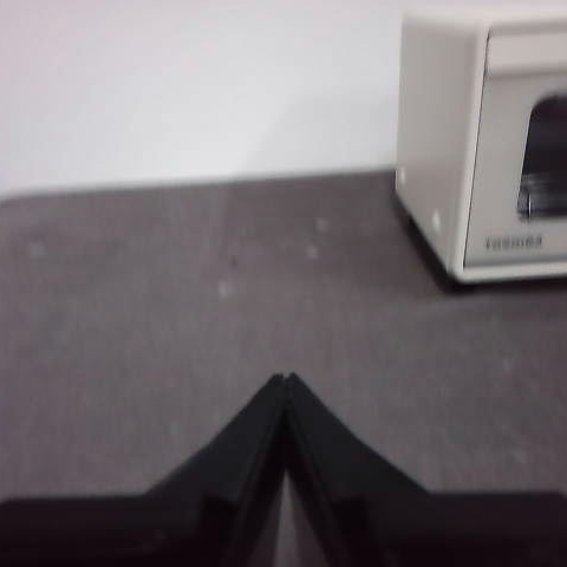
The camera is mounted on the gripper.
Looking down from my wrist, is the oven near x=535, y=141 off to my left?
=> No
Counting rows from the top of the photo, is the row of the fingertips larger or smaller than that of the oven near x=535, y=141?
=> Larger
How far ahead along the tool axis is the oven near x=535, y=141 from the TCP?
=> 25.6 cm
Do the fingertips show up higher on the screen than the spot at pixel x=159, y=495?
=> Yes
